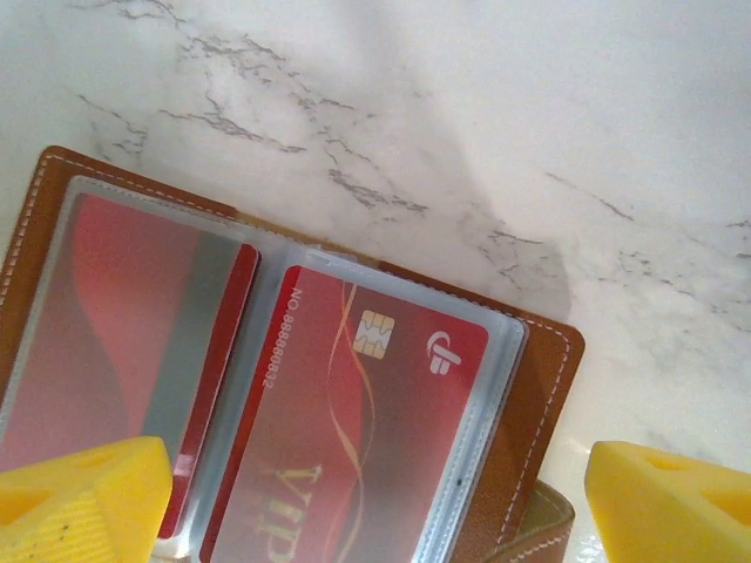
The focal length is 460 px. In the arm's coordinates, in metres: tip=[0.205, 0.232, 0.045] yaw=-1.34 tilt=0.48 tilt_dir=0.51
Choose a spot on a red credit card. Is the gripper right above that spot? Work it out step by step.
Red credit card: at (366, 374)
Going straight down, the gripper lands at: (392, 430)
Error right in the image ≈ -0.007 m
Error up in the image ≈ 0.014 m
Image right, in the arm's axes = (cos(yaw), sin(yaw)) = (cos(-1.34), sin(-1.34)) = (0.229, -0.973)
Image up, in the arm's axes = (-sin(yaw), cos(yaw)) = (0.973, 0.229)
Move = error right × image right + error up × image up = -0.007 × (0.229, -0.973) + 0.014 × (0.973, 0.229) = (0.012, 0.010) m
New position = tip + move = (0.205, 0.232) + (0.012, 0.010) = (0.217, 0.242) m
Distance to move = √(0.012² + 0.010²) = 0.016 m
Lined up (within 0.02 m)? 0.016 < 0.02, so yes
